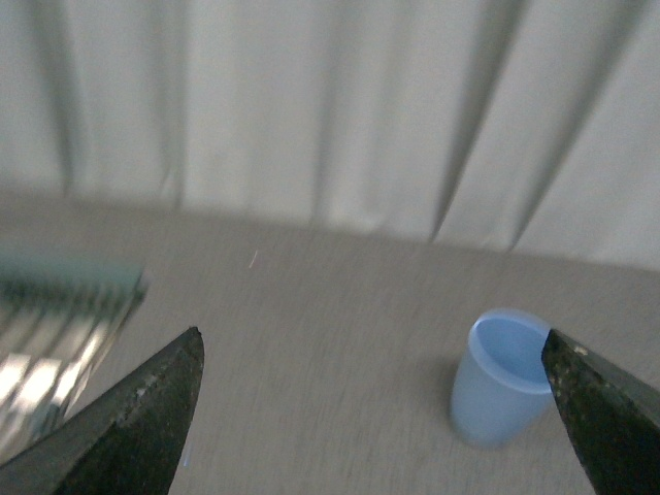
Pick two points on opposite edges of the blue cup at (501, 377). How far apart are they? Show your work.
Real size ≈ 12.3 cm
Edge pixels: (501, 309), (501, 444)
Size in pixels = 444 - 309 = 135 px
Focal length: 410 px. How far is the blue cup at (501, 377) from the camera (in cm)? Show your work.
Depth = focal length * real size / size in pixels = 410 * 12.3 / 135 = 37.4 cm
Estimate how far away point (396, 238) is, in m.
0.609
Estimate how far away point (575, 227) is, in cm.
62.7
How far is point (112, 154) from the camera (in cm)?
62.1
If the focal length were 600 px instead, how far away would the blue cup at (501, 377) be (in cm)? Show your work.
Depth = focal length * real size / size in pixels = 600 * 12.3 / 135 = 54.7 cm
